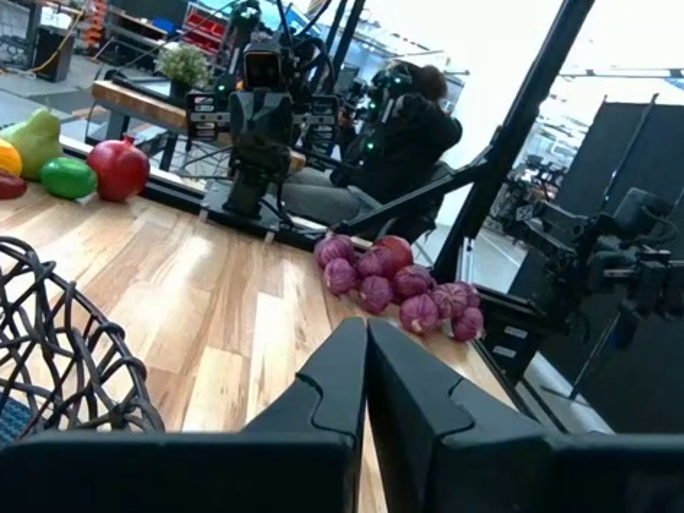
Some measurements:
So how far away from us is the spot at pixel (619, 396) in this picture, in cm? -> 238.7 cm
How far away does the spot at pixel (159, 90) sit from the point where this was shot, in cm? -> 181.4 cm
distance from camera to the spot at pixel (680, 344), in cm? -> 216.5 cm
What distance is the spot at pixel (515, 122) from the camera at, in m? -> 0.738 m
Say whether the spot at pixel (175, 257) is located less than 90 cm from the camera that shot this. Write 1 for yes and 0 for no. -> 1
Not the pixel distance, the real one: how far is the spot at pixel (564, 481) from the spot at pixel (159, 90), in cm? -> 203.7 cm
